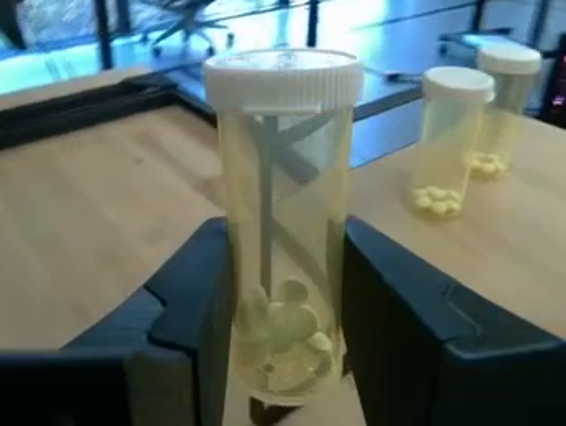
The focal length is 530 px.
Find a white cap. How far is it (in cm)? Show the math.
Position in the image: (275, 81)
Opposite edges: (205, 81), (362, 81)
Apparent span = 362 − 205 = 157 px
Actual span ≈ 2.5 cm
Depth = focal length × actual span ÷ apparent span = 530 × 2.5 ÷ 157 = 8.4 cm
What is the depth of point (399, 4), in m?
4.590
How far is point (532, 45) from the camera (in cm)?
311.7
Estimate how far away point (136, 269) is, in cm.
42.3
